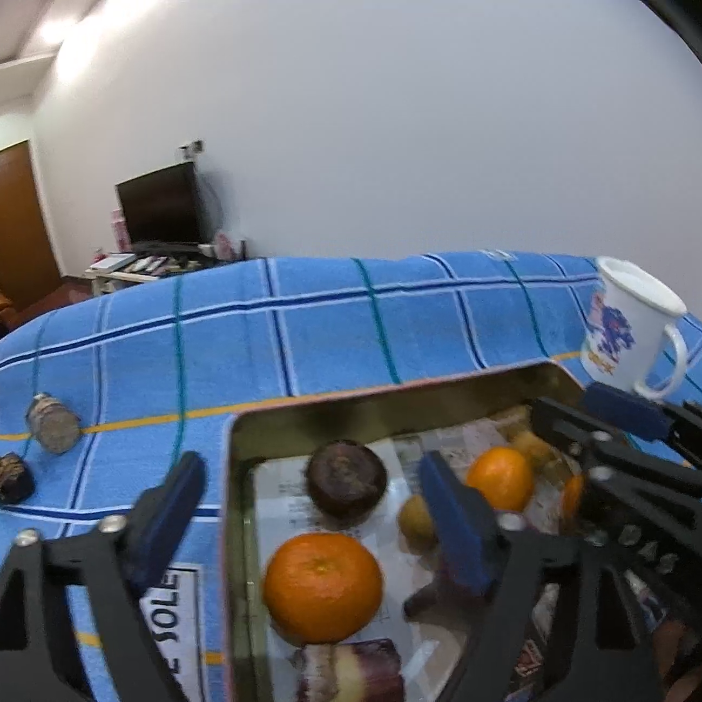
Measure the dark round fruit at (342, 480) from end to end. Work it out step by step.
Physical span ~ 3.7 cm
Opposite edges: (317, 506), (372, 451)
Span in the image = sqrt((372 - 317)**2 + (506 - 451)**2) = 78 px
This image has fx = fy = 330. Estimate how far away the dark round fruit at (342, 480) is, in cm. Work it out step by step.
Depth = focal length * physical span / span in the image = 330 * 3.7 / 78 = 15.7 cm
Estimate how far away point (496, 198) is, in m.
0.88
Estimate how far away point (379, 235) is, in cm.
120.1
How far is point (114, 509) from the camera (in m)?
0.16
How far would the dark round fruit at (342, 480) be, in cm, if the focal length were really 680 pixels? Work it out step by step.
Depth = focal length * physical span / span in the image = 680 * 3.7 / 78 = 32.3 cm
